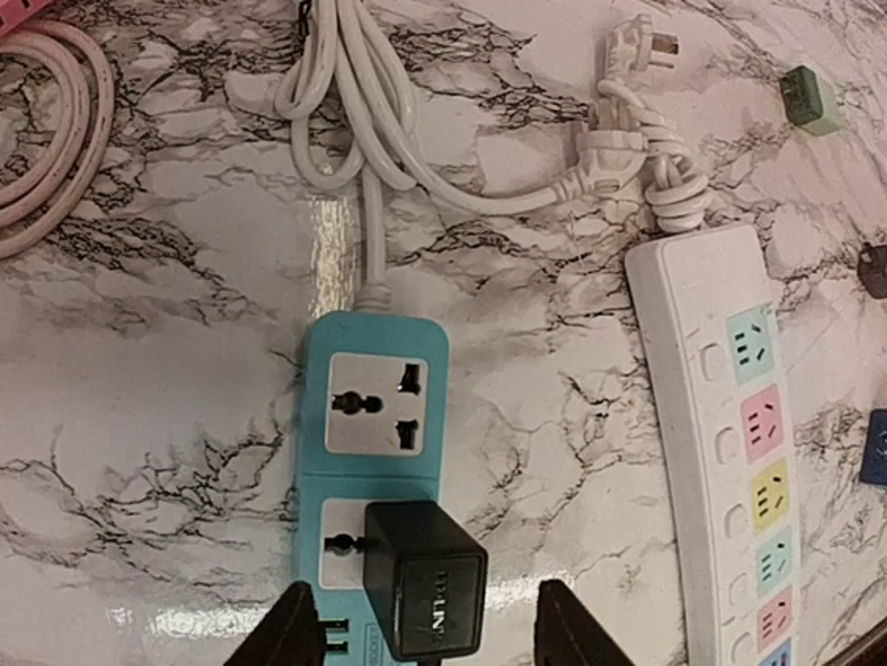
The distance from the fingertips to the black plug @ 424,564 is 3.6 cm.
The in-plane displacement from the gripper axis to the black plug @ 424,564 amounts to 0.1 cm left and 2.1 cm down.
